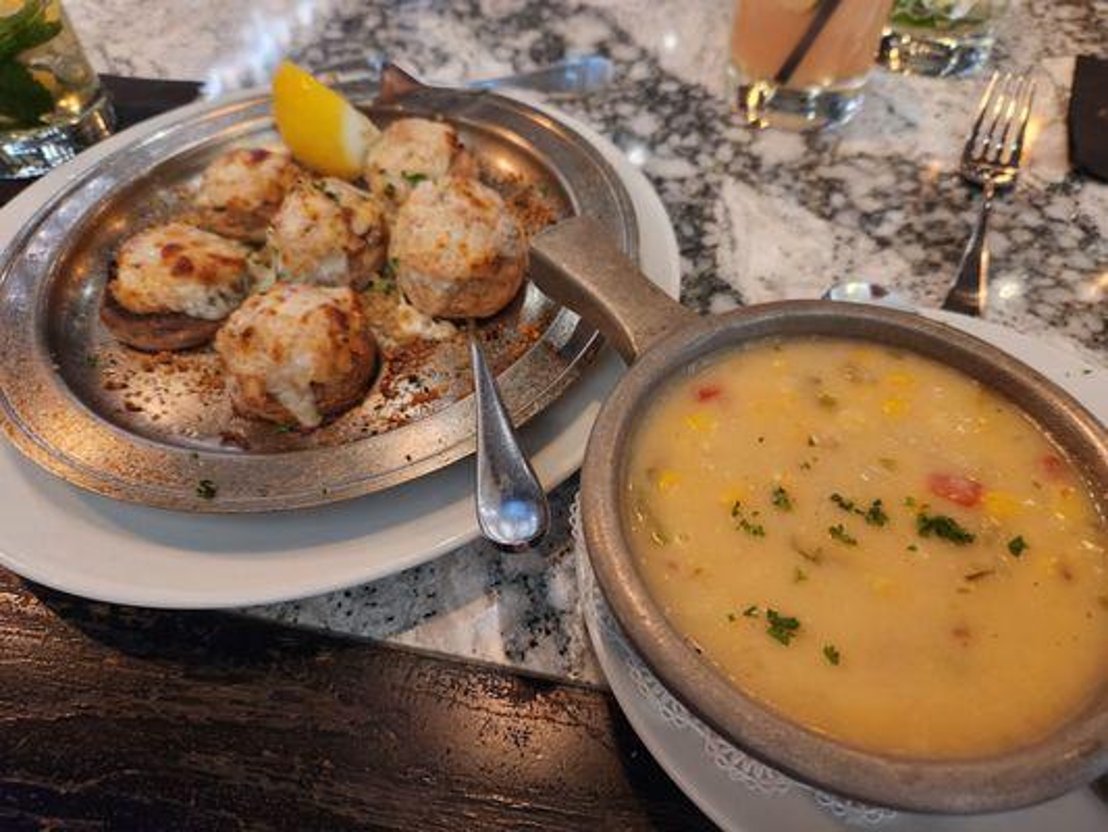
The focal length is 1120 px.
Camera distance of the corn chowder? Roughly is fine.
Approximately 297 millimeters

Am I right that the fork is closer to the camera than the spoon handle at pixel [504, 469], or not?
No

Are the camera and the bowl handle at pixel [603, 286] separated by more than 200 millimeters?
Yes

what is distance between the spoon handle at pixel [504, 469] and pixel [1077, 271]
Roughly is fine.
Approximately 262 millimeters

Which is nearer to us in this shot, the lemon wedge or pixel [697, 17]?
The lemon wedge

What's the camera depth reading for pixel [751, 113]? Roughly is fine.
Approximately 538 millimeters

